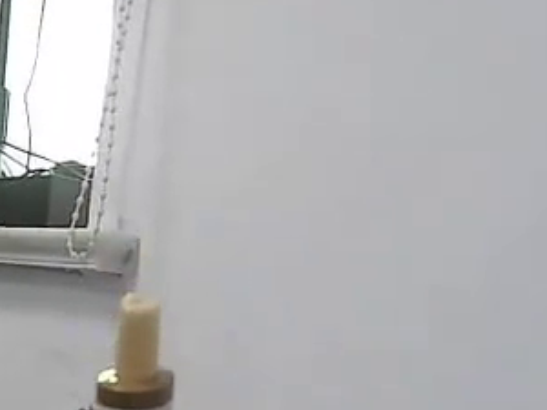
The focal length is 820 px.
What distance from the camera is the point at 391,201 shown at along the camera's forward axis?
48.1 centimetres

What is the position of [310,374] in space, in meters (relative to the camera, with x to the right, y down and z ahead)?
(0.023, 0.102, 0.492)

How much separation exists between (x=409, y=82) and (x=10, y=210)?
409mm

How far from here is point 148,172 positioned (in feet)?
1.993

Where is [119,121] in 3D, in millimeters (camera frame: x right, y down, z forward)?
(-119, -65, 634)

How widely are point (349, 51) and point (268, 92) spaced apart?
2.41 inches

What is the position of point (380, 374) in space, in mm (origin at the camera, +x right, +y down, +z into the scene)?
(60, 95, 465)

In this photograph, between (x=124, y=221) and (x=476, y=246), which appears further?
(x=124, y=221)

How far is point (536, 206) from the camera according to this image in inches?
16.94

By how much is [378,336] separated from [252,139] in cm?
16.1

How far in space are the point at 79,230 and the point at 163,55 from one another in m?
0.147

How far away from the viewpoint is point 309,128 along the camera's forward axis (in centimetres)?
52.6

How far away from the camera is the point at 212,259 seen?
0.555 metres

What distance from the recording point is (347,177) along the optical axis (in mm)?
502

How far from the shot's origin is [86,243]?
1.978 feet

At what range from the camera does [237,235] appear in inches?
21.47

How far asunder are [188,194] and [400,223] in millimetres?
168

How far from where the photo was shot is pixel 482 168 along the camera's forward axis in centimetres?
45.3

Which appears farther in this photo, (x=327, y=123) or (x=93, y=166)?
(x=93, y=166)

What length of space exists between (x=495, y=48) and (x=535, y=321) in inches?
5.81
